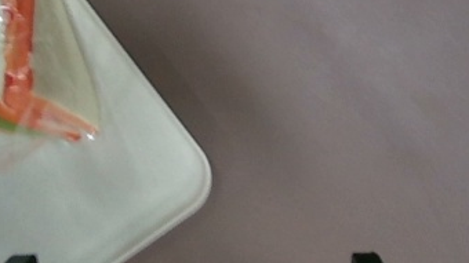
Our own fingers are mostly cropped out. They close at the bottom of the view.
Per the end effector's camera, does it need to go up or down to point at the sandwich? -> up
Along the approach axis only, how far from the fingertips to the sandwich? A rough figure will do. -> 7 inches
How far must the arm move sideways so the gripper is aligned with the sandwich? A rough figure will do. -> left by 5 inches
